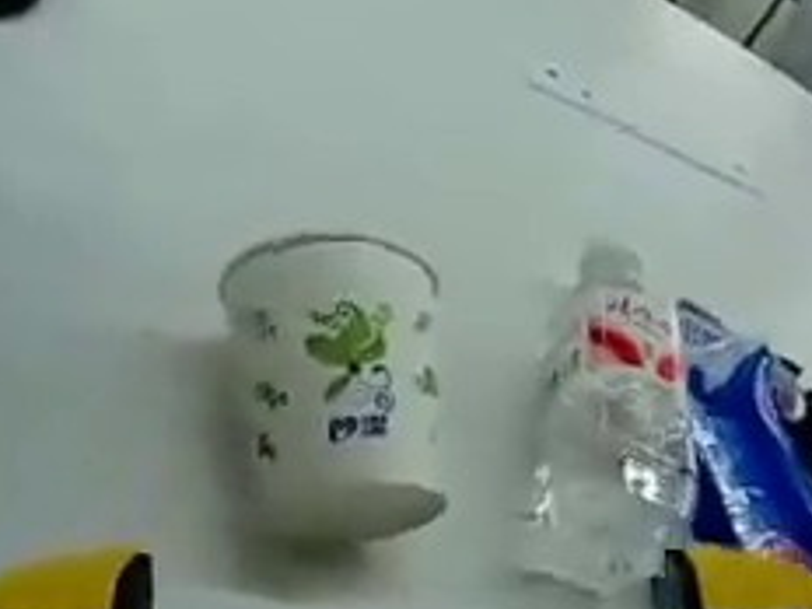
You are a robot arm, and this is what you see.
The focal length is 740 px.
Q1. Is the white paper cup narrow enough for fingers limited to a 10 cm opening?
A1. Yes.

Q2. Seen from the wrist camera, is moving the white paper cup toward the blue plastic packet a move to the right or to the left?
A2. Right.

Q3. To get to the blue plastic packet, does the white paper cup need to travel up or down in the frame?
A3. Down.

